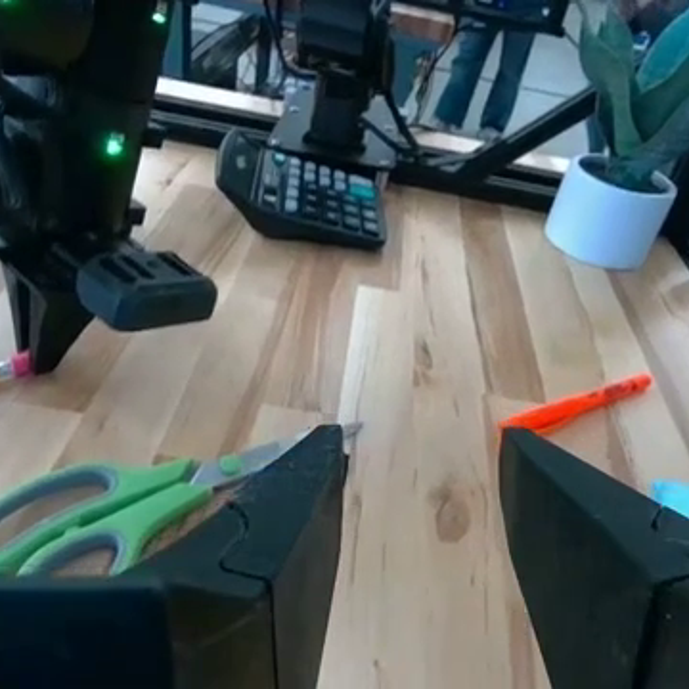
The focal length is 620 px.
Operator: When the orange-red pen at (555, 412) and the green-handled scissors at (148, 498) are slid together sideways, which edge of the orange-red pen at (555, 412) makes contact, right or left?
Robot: Left
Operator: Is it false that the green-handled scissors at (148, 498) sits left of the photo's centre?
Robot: No
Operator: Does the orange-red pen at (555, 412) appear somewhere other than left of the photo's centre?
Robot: Yes
